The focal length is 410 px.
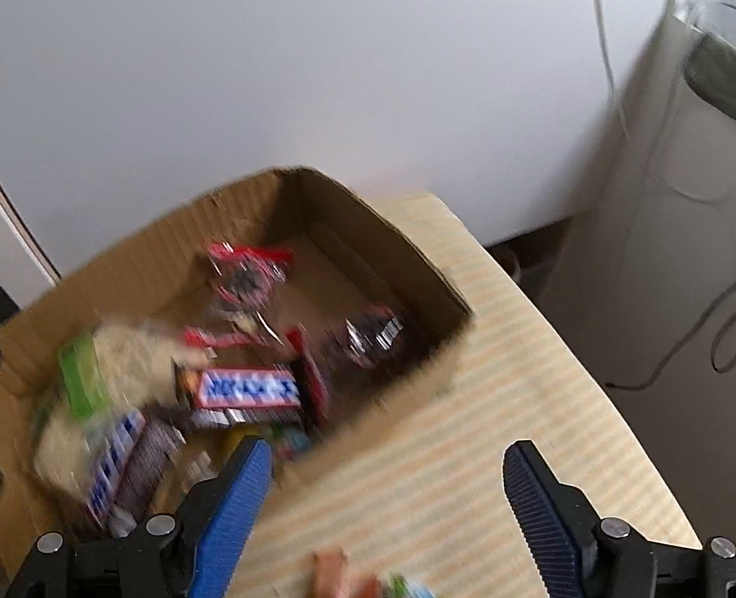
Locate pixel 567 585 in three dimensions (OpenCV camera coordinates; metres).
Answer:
(0.038, 0.054, 0.057)

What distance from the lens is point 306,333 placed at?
0.216m

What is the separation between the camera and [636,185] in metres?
0.431

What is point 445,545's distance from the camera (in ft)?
0.549

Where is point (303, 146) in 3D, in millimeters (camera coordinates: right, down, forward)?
(-47, -111, 280)

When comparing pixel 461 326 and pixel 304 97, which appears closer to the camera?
pixel 461 326

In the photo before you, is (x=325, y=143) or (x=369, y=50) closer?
(x=369, y=50)

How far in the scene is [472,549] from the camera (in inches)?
6.50

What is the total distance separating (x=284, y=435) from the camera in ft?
0.620

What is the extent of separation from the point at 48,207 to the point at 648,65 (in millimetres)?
587

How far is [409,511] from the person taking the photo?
0.179m

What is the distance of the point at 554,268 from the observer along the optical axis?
2.089 feet

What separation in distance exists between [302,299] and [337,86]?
0.489 feet

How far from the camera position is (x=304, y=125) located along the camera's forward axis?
0.268 m

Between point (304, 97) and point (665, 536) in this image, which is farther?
point (304, 97)

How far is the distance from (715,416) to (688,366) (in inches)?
3.20

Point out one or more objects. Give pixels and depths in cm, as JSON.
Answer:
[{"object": "table", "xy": [548, 385], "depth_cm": 21.8}, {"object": "cardboard box", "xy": [382, 226], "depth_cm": 21.4}]

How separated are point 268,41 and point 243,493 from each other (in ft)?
0.791
